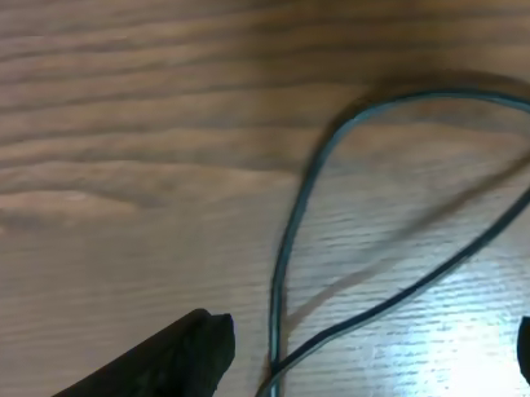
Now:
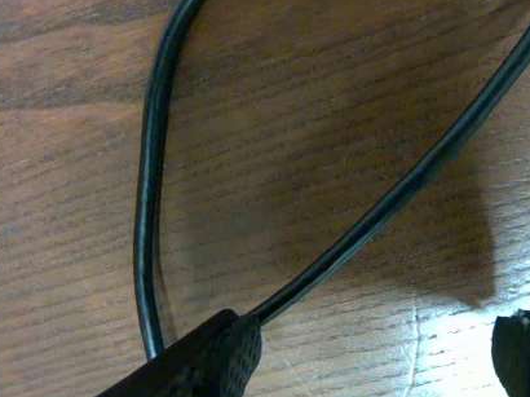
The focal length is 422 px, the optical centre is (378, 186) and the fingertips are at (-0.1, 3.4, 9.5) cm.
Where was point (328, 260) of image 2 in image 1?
[401, 294]
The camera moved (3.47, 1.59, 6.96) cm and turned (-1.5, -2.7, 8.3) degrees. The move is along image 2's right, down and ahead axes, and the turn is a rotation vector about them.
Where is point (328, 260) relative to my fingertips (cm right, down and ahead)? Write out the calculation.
Same point in image 1: (401, 294)
Lens distortion: small
Corrected for the turn = (401, 294) rotated by (1.5, 2.7, -8.3) degrees = (435, 277)
Disparity in x = 435 - 328 = 107 px
Pixels from centre = 435 - 378 = 57 px
Depth = (focal length * move right - pixels from centre * move ahead) / disparity = (422 * 3.47 - 57 * 6.96) / 107 = (1464.34 - 396.72) / 107 = 1067.62 / 107 = 10.0 cm
Right of the camera = (x - centre x) * depth / focal length = (328 - 378) * 10.0 / 422 = -1.2 cm
Down from the camera = (y - centre y) * depth / focal length = (260 - 186) * 10.0 / 422 = 1.8 cm
From the fingertips = (right, down, depth) - fingertips = (-1.2, 1.8, 10.0) - (-0.1, 3.4, 9.5) = (-1.1, -1.6, 0.5) cm
Between the fingers? maybe
